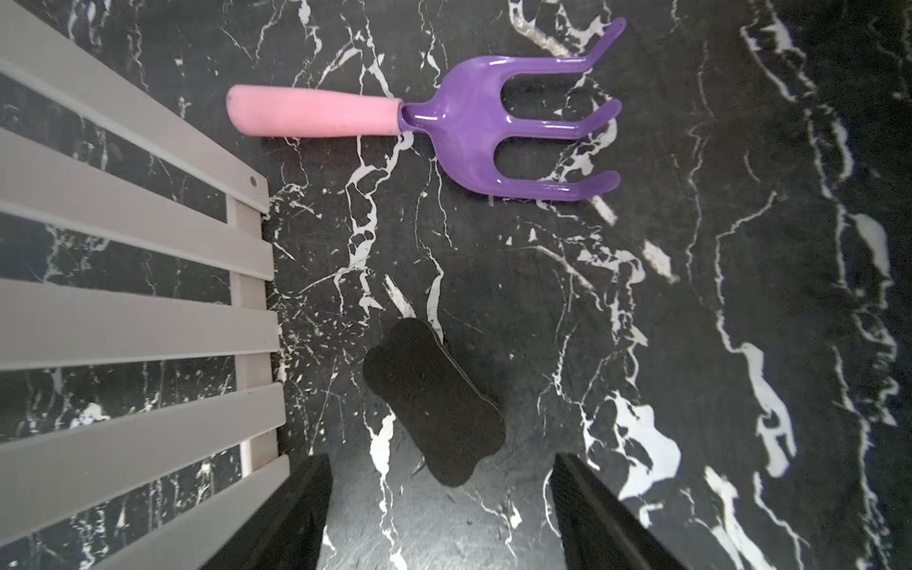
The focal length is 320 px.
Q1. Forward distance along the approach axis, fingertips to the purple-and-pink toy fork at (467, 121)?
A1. 126 mm

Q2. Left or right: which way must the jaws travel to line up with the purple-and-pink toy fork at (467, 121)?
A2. right

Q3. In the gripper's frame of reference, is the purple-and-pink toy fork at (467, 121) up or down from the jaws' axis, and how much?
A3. 86 mm up

